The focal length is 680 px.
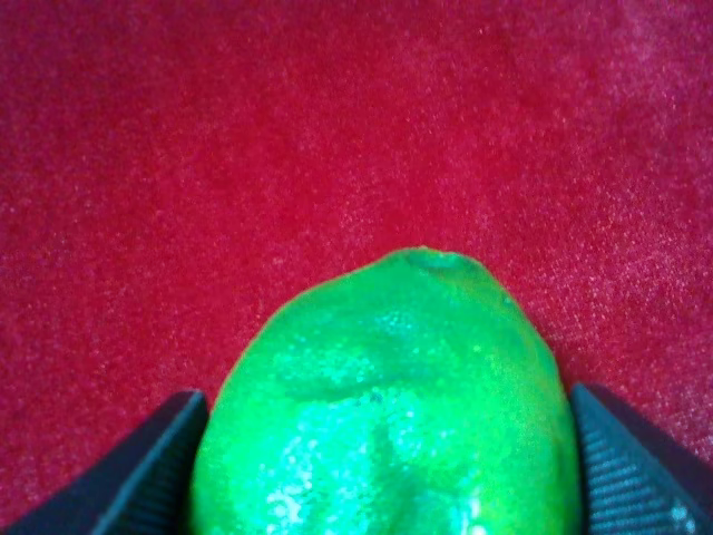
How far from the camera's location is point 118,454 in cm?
8.9

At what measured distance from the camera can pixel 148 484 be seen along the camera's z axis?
0.087 m

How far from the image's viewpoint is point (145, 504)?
86 millimetres

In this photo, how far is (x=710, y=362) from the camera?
0.127 m

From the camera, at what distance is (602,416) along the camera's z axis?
0.324 feet

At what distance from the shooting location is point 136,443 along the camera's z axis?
0.303 feet

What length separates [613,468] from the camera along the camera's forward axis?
9.4cm

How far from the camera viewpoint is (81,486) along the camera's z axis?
0.082 metres
